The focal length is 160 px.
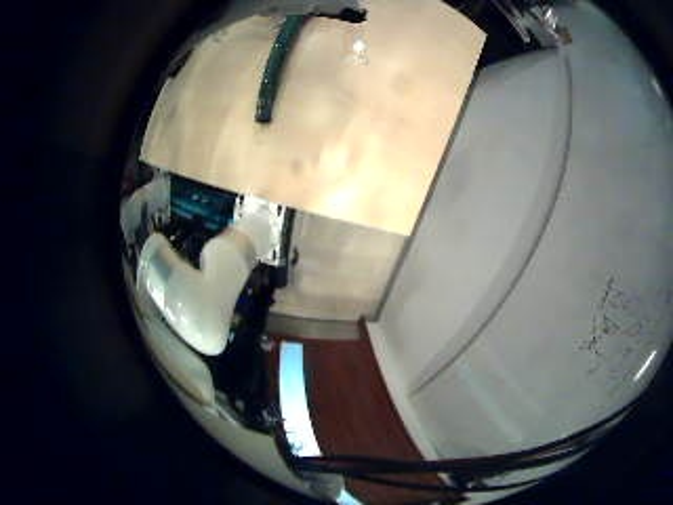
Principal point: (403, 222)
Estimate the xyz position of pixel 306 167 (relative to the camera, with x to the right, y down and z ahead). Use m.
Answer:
(-0.200, -0.112, 0.279)

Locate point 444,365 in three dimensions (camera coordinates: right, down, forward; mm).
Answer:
(229, 805, 677)

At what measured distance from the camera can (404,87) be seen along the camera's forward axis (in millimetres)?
292

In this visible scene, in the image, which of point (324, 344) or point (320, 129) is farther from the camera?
point (324, 344)

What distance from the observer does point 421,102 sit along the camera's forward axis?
0.319m

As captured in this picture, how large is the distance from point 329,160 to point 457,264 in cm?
78.4

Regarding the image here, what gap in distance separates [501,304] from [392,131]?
0.754 meters

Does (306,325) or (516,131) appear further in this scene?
(306,325)

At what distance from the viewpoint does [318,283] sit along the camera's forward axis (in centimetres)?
113.6

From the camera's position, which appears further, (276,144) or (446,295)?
(446,295)

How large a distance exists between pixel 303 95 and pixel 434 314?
1108mm

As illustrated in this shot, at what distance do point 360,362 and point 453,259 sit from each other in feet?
3.747

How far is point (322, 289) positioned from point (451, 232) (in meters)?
1.114

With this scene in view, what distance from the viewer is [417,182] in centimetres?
39.1

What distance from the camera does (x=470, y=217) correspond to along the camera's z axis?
2.733 ft

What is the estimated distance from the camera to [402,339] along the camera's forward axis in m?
1.043

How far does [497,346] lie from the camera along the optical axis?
50.1cm

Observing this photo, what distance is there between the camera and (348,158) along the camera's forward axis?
0.308m

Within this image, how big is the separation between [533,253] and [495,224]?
0.745ft

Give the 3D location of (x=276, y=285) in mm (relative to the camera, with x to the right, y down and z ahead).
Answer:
(-709, 348, 686)

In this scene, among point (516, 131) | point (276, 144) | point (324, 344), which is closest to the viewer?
point (276, 144)

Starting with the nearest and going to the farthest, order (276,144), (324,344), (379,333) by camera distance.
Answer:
(276,144) < (324,344) < (379,333)

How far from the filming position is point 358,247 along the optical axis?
1178 mm
